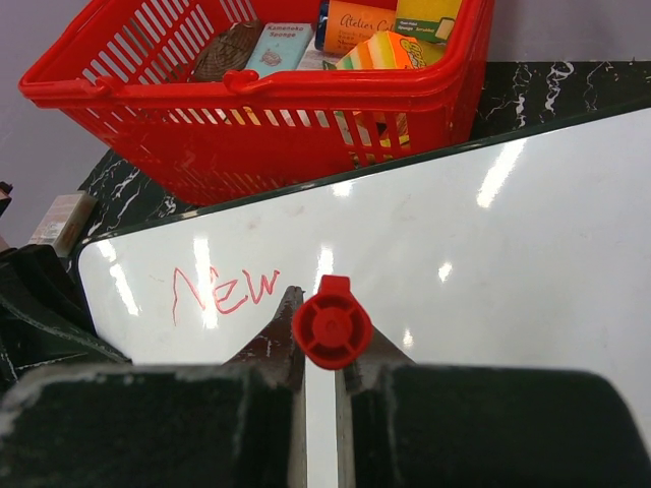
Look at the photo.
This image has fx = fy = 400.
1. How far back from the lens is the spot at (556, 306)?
around 0.219 m
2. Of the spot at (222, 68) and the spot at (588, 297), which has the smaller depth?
the spot at (588, 297)
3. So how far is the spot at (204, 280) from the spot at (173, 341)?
around 0.054 m
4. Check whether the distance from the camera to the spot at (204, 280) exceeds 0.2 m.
yes
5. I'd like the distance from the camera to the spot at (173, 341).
around 0.295 m
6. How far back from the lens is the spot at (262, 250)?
around 0.272 m
